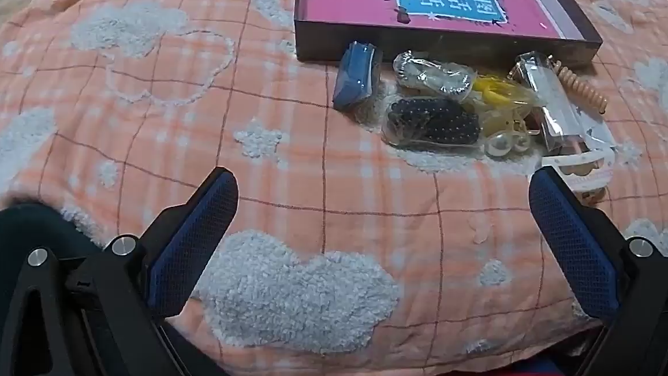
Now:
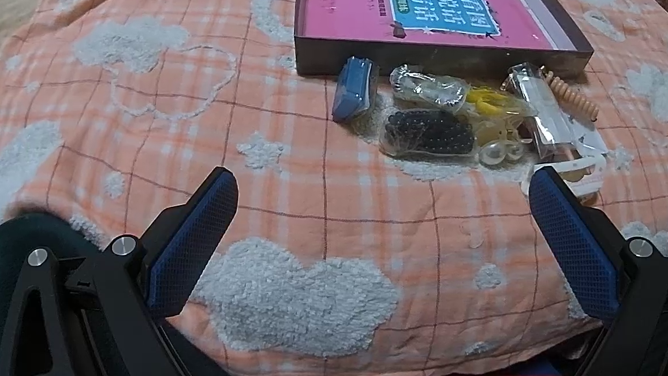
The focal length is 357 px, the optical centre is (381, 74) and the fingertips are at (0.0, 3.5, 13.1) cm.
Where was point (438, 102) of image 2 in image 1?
[444, 90]
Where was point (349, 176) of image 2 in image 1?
[350, 166]
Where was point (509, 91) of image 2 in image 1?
[516, 80]
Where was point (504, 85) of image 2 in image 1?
[511, 74]
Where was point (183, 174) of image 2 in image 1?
[178, 163]
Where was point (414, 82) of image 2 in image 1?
[418, 69]
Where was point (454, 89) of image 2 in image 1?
[460, 77]
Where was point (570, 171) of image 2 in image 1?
[578, 165]
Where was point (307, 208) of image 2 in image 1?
[306, 200]
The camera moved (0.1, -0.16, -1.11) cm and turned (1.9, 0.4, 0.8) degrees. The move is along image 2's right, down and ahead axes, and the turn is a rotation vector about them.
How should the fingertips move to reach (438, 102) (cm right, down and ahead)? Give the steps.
In image 1: (444, 90)
Lens distortion: small
Corrected for the turn = (444, 90) rotated by (-1.9, -0.4, -0.8) degrees = (442, 101)
Disparity in x = 442 - 438 = 4 px, too small to triangulate
Estimated depth ≈ 26.4 cm
Right of the camera = (x - centre x) × depth / focal length = (438 - 381) × 26.4 / 357 = 4.2 cm
Down from the camera = (y - centre y) × depth / focal length = (102 - 74) × 26.4 / 357 = 2.1 cm
Offset = (right, down, depth) - fingertips = (4.2, 2.1, 26.4) - (0.0, 3.5, 13.1) = (4.2, -1.4, 13.3) cm
Between the fingers? no
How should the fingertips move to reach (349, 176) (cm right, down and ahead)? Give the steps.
In image 1: (350, 166)
Lens distortion: small
Corrected for the turn = (350, 166) rotated by (-1.9, -0.4, -0.8) degrees = (349, 179)
Disparity in y = 179 - 176 = 3 px, too small to triangulate
Estimated depth ≈ 24.5 cm
Right of the camera ≈ -2.3 cm
Down from the camera ≈ 7.2 cm
Offset = (right, down, depth) - fingertips = (-2.3, 7.2, 24.5) - (0.0, 3.5, 13.1) = (-2.3, 3.7, 11.4) cm
Between the fingers? no
